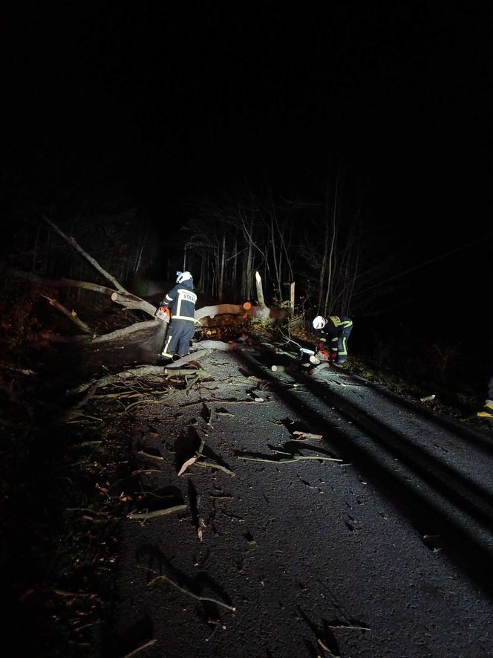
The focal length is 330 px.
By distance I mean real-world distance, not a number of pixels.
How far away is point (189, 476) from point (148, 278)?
4621 centimetres

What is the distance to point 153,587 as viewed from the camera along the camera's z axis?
6.63ft

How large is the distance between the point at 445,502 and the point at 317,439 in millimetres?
1416

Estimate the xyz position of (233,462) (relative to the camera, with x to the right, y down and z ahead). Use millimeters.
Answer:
(-136, 1402, 3426)

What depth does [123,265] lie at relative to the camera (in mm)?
23969

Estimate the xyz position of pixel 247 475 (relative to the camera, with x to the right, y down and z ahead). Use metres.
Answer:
(0.01, 1.45, 3.23)

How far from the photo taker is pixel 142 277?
39719 mm

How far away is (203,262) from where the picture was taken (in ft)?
132

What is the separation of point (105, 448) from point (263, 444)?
1744 mm

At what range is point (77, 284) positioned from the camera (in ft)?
26.4

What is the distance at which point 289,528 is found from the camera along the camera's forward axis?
2605 millimetres

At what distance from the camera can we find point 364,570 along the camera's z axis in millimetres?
2285

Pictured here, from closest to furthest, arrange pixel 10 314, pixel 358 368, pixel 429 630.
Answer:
pixel 429 630 < pixel 10 314 < pixel 358 368

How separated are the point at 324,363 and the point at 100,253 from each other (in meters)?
17.2

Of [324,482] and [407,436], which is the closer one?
[324,482]

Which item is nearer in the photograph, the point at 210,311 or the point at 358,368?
the point at 358,368

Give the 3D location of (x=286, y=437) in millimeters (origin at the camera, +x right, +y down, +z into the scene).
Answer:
(493, 1346, 4055)

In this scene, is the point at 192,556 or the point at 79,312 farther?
the point at 79,312

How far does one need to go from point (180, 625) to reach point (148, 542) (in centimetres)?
63

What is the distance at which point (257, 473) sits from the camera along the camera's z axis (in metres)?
3.28

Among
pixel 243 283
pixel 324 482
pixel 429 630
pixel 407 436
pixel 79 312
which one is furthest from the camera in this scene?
pixel 243 283

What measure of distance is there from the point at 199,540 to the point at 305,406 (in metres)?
2.98

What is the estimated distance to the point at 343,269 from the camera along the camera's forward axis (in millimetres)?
14828
